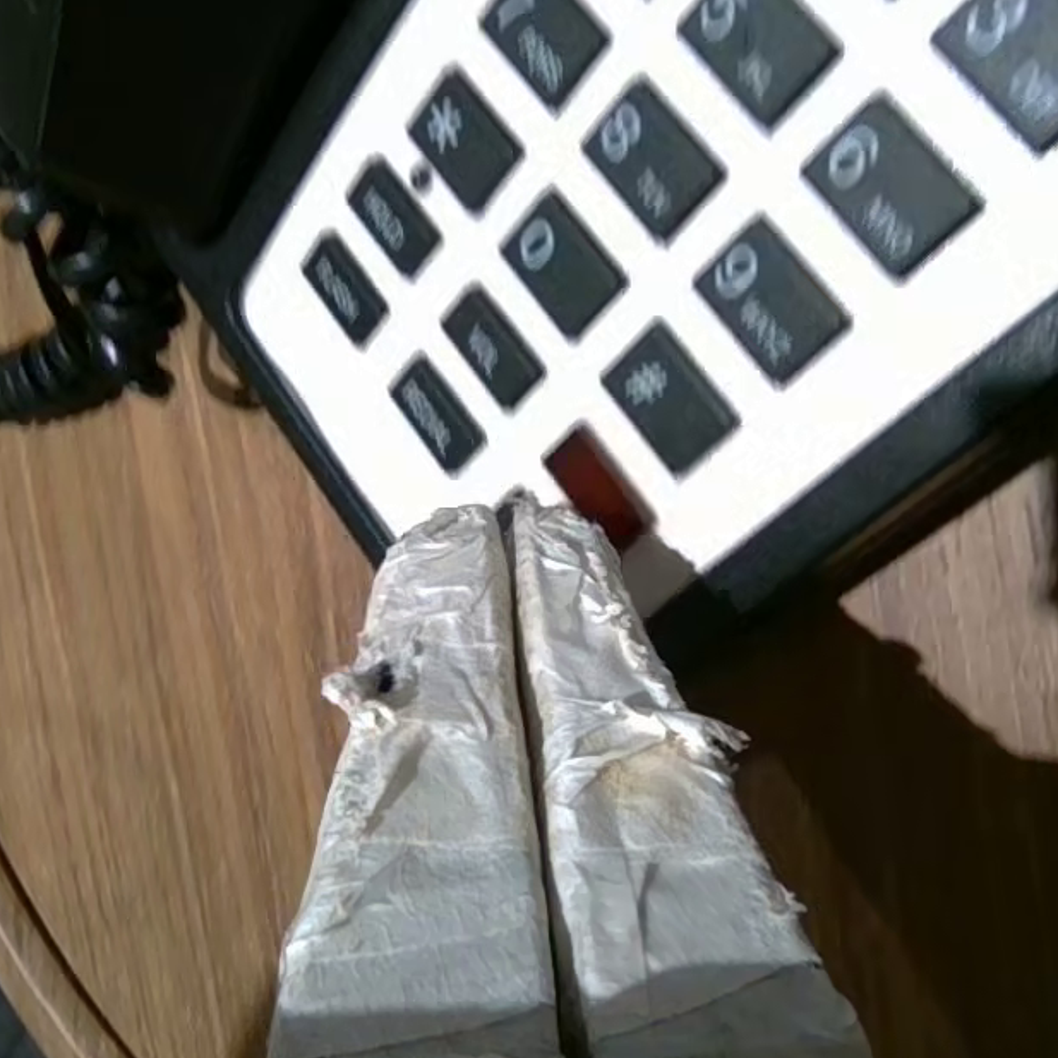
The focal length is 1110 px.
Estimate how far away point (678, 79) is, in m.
0.113
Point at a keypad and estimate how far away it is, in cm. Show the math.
Location: (878, 172)
Edges: (839, 130), (941, 244)
Size in pixels = sqrt((941 - 839)**2 + (244 - 130)**2) = 153 px
Real size ~ 1.5 cm
Distance from the camera = focal length * real size / size in pixels = 1110 * 1.5 / 153 = 10.9 cm
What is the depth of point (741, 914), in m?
0.076
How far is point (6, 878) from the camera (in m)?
0.270
